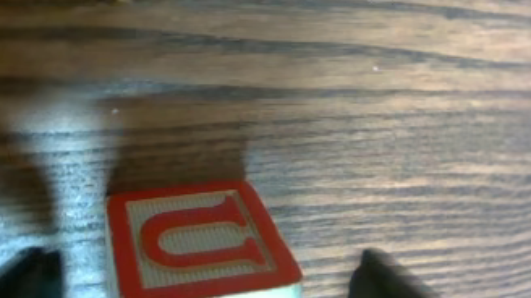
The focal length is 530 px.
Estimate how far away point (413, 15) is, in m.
0.104
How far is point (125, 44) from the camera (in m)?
0.092
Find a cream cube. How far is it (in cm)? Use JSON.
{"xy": [204, 269], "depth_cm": 8.7}
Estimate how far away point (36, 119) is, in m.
0.094
